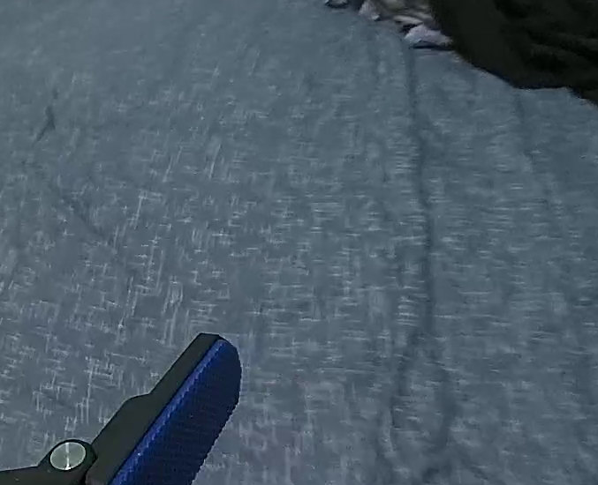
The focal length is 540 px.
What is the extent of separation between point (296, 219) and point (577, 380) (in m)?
0.234

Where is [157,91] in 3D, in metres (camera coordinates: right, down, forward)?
(-0.148, -0.144, 0.521)

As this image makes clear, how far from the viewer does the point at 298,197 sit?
430mm

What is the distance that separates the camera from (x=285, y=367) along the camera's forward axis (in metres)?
0.337

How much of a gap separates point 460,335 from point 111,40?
50.5 centimetres

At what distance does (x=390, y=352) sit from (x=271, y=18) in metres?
0.448

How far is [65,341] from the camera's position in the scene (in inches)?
13.44

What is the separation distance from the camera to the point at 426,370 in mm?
330

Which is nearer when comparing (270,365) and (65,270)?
(270,365)

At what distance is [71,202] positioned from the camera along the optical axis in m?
0.421

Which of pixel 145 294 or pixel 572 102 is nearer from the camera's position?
pixel 145 294

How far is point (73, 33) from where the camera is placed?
1.967 ft

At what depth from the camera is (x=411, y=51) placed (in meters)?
0.590

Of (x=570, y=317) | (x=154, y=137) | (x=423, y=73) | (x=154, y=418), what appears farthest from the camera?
(x=423, y=73)

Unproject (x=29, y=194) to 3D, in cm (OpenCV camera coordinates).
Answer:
(-23.5, -3.3, 42.5)

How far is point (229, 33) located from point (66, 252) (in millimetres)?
336

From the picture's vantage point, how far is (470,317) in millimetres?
355

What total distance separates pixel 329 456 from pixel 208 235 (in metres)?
0.183

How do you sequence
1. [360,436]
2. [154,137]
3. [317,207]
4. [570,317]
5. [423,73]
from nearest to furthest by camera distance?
1. [360,436]
2. [570,317]
3. [317,207]
4. [154,137]
5. [423,73]

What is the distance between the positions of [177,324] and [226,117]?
21.7 cm

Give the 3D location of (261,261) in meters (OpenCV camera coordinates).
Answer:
(-0.027, 0.014, 0.388)

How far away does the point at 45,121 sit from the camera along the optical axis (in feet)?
1.606

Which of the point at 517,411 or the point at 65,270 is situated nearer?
the point at 517,411
